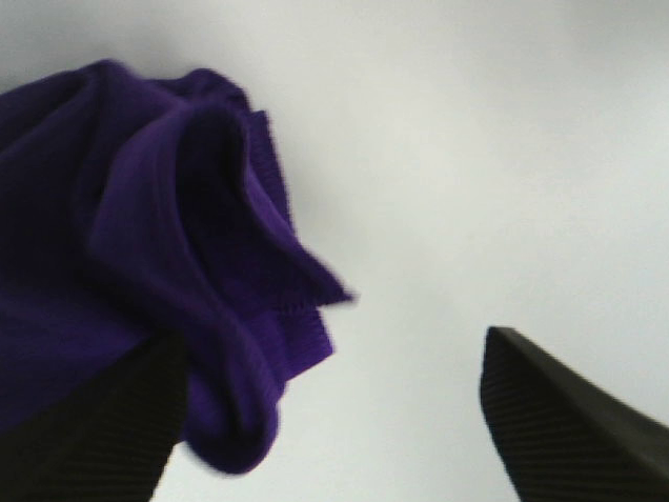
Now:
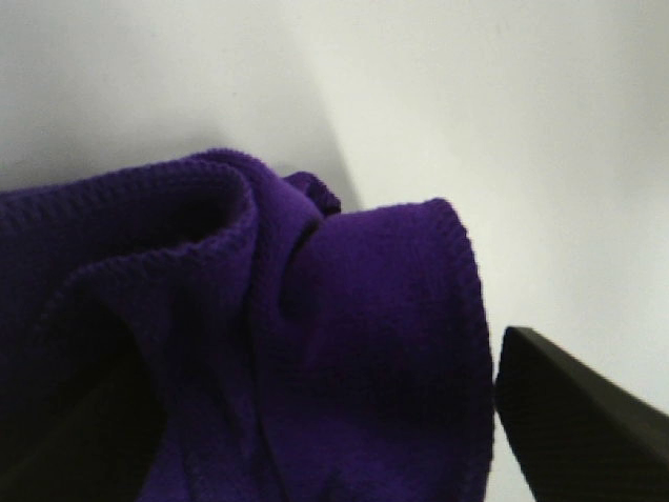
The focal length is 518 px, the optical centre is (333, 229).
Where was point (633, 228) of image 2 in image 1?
[591, 90]
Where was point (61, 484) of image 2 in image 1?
on the gripper
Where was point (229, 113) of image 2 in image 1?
[139, 29]
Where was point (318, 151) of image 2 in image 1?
[228, 52]
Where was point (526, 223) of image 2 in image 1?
[459, 97]
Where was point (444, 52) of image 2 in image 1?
out of view
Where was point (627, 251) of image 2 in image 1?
[585, 113]
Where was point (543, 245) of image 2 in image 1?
[482, 116]
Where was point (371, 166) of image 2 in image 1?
[284, 60]
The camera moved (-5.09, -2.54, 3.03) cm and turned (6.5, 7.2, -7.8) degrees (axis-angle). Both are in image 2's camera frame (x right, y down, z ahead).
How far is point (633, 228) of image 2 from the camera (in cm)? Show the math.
In image 1: (591, 90)
Lens distortion: small
With the camera's turn undone = (591, 90) rotated by (-6.5, -7.2, 7.8) degrees = (521, 186)
Parallax in x = 521 - 633 = -112 px
Pixels from centre = 521 - 333 = 188 px
Depth = (focal length * move right - pixels from centre * move ahead) / parallax = (518 * (-5.09) - 188 * 3.03) / (-112) = (-2636.62 - 569.64) / (-112) = -3206.26 / (-112) = 28.6 cm
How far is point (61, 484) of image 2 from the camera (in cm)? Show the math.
In image 1: it moves with the camera, so can't triangulate
Depth: about 7.5 cm
